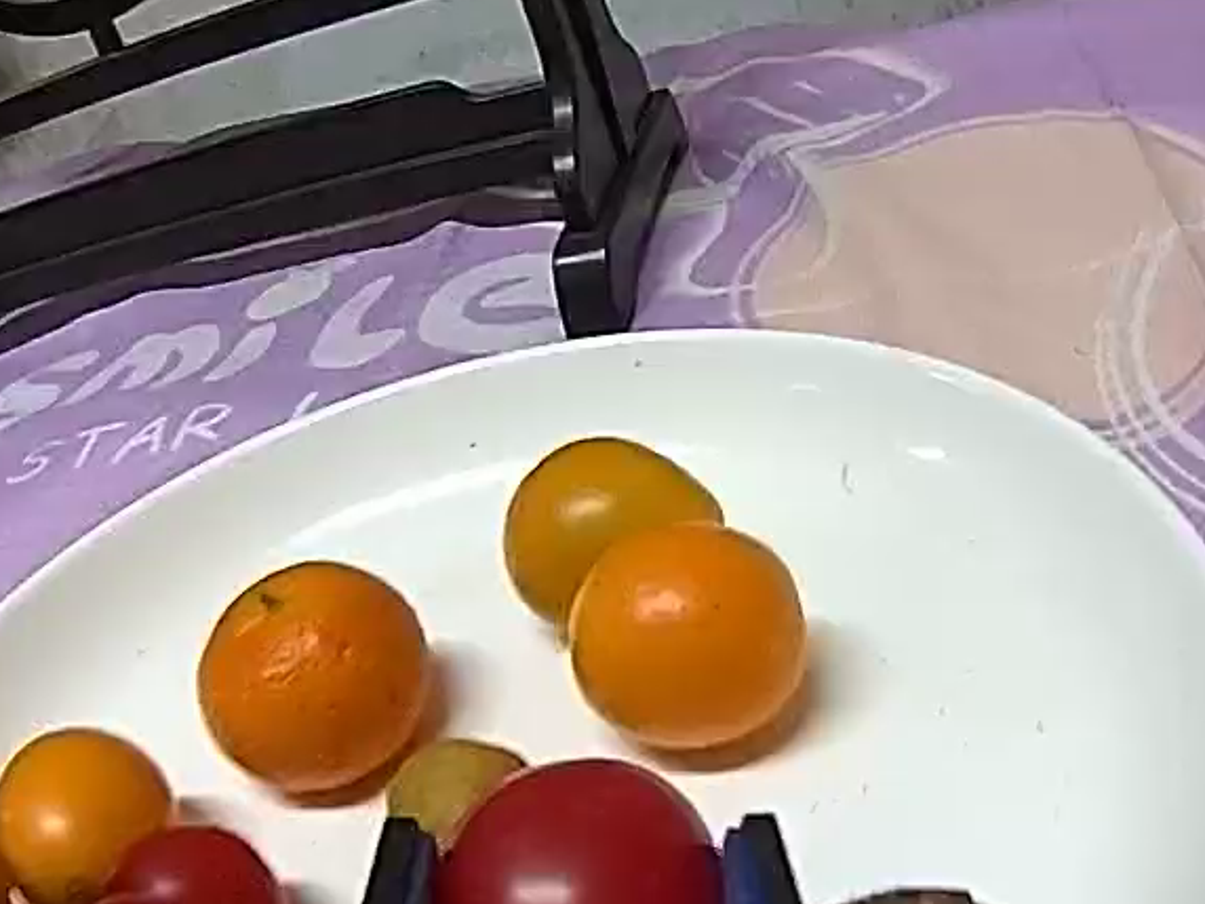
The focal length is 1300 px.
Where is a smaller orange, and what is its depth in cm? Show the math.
Location: (692, 612)
Opposite edges: (569, 637), (805, 637)
Size in pixels = 805 - 569 = 236 px
Actual size: about 3.8 cm
Distance from the camera = focal length * actual size / size in pixels = 1300 * 3.8 / 236 = 20.9 cm
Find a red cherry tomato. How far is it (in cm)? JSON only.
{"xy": [576, 888], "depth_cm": 11.4}
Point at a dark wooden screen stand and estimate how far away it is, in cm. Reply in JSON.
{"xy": [586, 146], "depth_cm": 37.8}
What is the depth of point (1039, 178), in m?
0.340
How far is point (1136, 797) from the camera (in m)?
0.169
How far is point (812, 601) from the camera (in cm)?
23.7
